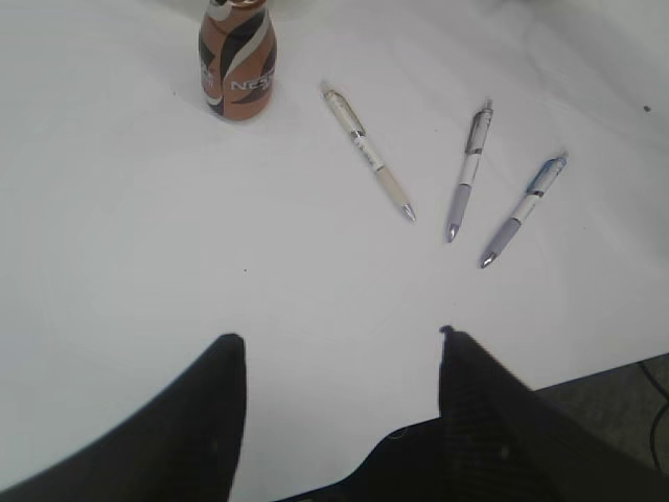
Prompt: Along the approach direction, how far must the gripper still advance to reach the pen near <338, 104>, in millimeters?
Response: 370mm.

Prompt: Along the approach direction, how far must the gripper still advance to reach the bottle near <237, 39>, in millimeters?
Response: 266mm.

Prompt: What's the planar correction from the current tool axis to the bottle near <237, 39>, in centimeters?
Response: 6.9cm to the left and 7.0cm up.

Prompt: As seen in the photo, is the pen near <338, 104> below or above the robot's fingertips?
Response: Above.

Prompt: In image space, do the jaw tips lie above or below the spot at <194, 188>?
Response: Below.

